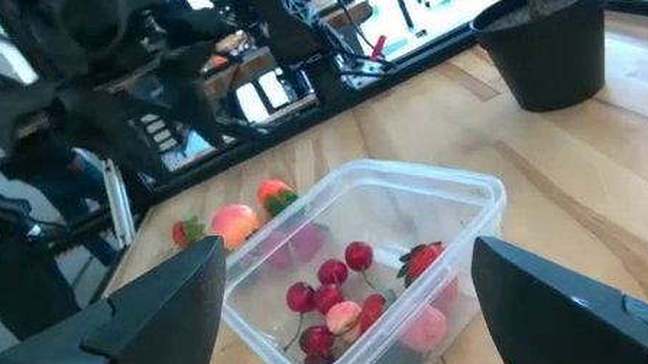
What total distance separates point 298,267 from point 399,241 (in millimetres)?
86

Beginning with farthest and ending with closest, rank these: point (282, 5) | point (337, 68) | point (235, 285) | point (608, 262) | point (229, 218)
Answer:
point (337, 68)
point (282, 5)
point (229, 218)
point (235, 285)
point (608, 262)

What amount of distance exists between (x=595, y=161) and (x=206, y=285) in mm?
372

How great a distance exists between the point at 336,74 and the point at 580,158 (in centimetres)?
42.2

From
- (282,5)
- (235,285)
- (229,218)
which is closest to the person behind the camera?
(235,285)

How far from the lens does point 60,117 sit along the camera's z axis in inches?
12.06

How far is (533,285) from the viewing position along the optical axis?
0.084 metres

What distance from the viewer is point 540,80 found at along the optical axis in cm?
44.6

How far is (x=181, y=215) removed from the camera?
0.692 m

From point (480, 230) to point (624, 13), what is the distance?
48.1cm

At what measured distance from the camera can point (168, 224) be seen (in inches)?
27.10

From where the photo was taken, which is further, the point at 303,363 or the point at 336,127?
the point at 336,127

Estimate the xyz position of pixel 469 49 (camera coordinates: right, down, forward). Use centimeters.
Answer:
(22.3, -20.4, 72.2)

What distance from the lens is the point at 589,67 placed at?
0.437 metres

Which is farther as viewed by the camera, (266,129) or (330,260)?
(266,129)

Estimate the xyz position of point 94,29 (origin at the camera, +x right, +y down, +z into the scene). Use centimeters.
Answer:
(-14.7, -9.8, 29.8)

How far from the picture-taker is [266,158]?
2.406 feet

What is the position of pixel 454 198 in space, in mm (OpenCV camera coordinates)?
(86, 11, 311)

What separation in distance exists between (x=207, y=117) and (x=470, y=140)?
27.9 cm

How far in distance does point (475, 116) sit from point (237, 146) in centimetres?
41.9

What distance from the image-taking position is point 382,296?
12.96 inches

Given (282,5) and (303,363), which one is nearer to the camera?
(303,363)

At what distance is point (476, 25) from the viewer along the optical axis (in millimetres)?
494
